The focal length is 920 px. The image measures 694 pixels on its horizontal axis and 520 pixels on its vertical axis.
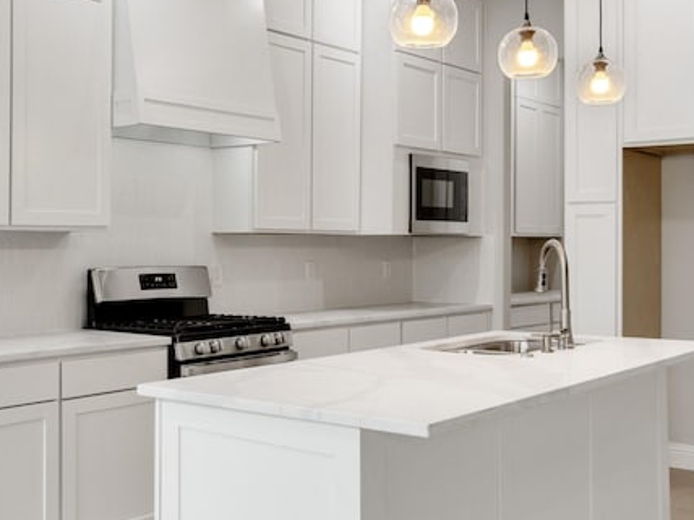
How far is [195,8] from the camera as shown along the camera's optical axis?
13.5ft

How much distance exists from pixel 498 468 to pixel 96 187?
81.7 inches

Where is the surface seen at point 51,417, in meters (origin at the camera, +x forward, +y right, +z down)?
(3.36, -1.09, 0.58)

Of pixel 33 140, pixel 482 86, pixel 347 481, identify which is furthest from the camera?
pixel 482 86

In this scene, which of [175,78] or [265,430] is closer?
[265,430]

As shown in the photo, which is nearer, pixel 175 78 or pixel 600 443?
pixel 600 443

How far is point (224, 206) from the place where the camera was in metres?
4.73

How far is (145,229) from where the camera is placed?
173 inches

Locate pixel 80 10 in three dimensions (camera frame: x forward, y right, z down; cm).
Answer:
(369, -109, -102)

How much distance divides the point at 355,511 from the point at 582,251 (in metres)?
3.29

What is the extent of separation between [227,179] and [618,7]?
227 cm

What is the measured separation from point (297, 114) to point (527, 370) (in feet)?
8.27

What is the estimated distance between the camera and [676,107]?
15.5ft

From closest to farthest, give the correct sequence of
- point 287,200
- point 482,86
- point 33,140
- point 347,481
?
point 347,481 < point 33,140 < point 287,200 < point 482,86

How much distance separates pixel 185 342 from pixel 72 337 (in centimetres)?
46

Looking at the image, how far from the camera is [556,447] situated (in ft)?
9.35

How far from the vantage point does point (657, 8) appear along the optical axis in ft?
15.7

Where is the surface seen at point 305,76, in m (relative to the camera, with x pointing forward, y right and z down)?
(4.93, -0.22, -0.99)

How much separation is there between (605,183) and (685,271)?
29.5 inches

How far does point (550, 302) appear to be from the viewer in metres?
6.50

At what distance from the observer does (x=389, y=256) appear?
6.08 m

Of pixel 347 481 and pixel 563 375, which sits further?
pixel 563 375

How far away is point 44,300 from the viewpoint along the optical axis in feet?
13.0
